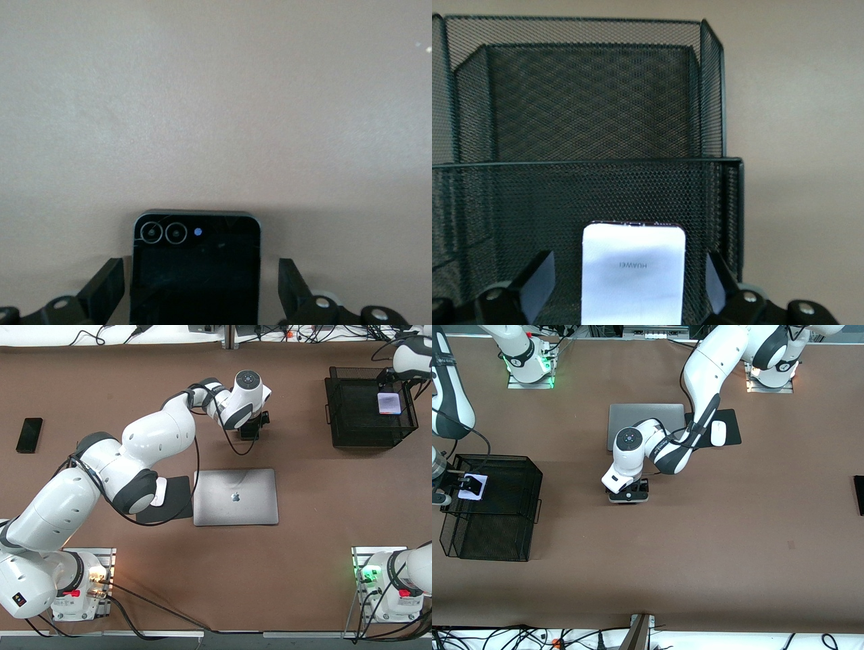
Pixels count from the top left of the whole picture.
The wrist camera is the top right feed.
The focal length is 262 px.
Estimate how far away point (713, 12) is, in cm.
32.3
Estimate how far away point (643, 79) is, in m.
0.32
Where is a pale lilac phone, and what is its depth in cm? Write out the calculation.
Pixel: (633, 274)
Edges: (582, 272), (684, 274)
Apparent size = sqrt((684 - 582)^2 + (274 - 272)^2) = 102 px
Physical size ≈ 7.3 cm
Depth = focal length * physical size / apparent size = 262 * 7.3 / 102 = 18.8 cm
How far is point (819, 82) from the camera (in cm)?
33.7
